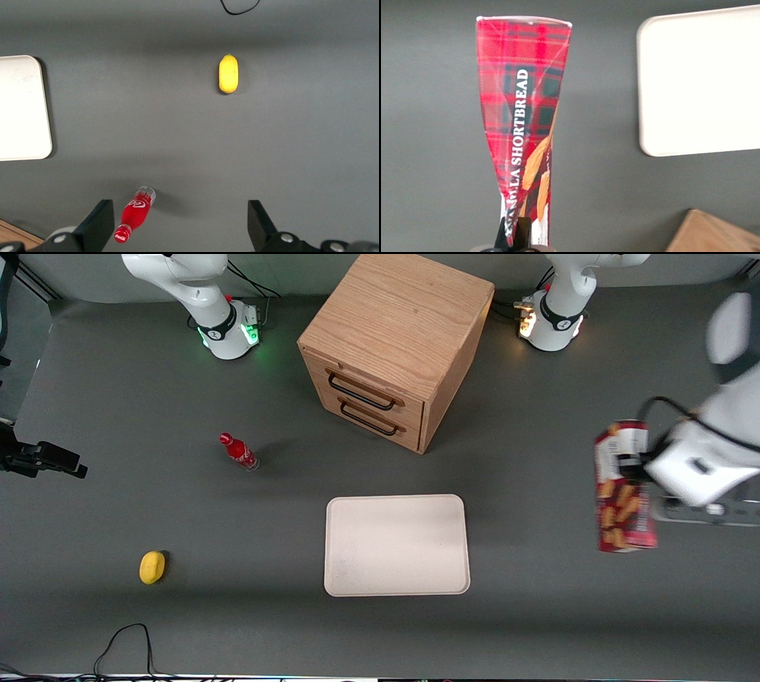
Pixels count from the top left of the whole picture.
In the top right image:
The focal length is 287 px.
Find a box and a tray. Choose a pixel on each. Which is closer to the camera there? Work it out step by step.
Box: at (522, 116), depth ≈ 12.0 cm
Tray: at (706, 79), depth ≈ 53.6 cm
Compare the depths: 12.0 < 53.6
Closer to the camera: box
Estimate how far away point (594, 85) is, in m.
0.554
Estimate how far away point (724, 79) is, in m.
0.534
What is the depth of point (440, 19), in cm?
54.5
